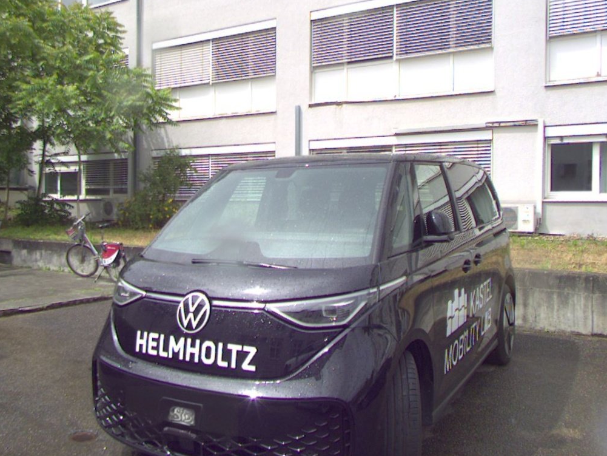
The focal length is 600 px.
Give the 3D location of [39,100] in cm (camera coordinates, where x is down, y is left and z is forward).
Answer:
(-251, 544, 1176)

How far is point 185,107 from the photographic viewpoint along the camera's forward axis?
16.9 meters

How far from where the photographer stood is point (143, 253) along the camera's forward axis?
3875 mm

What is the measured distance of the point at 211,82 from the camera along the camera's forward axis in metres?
16.4

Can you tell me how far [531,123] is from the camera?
497 inches

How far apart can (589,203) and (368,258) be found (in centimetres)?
1036

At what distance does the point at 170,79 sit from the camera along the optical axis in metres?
17.0

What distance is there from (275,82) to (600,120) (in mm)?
7331

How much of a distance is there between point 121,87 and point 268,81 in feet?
13.0

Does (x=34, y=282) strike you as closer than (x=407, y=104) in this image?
Yes

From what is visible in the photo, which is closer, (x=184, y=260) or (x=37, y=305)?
(x=184, y=260)

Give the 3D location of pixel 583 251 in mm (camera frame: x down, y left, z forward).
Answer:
(327, -4096, 9501)

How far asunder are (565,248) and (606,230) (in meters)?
2.46

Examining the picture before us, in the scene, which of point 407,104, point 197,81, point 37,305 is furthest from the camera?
point 197,81

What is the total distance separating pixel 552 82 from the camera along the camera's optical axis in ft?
40.7

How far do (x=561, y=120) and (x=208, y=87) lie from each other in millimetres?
8880

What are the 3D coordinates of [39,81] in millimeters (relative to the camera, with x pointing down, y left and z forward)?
(-2927, 5487, 11856)

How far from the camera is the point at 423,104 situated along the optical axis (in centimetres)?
1358

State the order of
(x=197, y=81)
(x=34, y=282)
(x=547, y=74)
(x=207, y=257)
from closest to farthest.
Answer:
(x=207, y=257) → (x=34, y=282) → (x=547, y=74) → (x=197, y=81)

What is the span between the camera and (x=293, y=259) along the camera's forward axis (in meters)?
3.32

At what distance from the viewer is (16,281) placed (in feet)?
32.6

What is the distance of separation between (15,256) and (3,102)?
3.86m

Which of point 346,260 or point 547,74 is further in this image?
point 547,74
